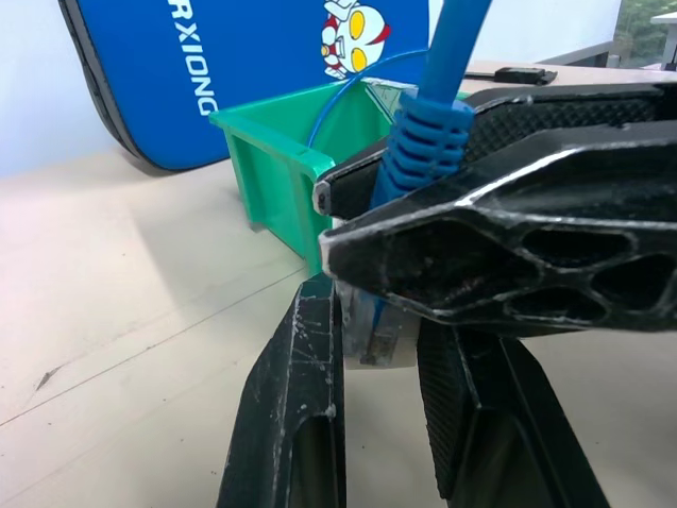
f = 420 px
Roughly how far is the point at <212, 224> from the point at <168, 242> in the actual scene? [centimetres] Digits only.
3.2
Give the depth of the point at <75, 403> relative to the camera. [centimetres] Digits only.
16.2
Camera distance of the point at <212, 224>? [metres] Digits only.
0.290
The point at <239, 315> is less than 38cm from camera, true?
yes
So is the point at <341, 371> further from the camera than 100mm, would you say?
no
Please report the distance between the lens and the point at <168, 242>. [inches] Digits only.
10.7
